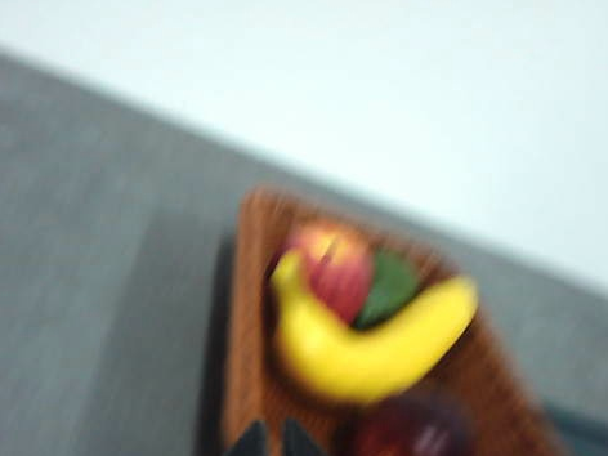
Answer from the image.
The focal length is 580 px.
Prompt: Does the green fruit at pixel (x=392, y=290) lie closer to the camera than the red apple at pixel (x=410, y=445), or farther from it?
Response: farther

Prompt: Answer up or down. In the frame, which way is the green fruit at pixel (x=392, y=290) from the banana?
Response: up

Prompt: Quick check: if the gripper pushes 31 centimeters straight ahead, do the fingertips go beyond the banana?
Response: yep

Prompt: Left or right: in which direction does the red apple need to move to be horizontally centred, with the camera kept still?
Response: left

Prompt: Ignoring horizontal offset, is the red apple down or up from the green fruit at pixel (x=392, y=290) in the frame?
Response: down

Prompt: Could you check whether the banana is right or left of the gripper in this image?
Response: right

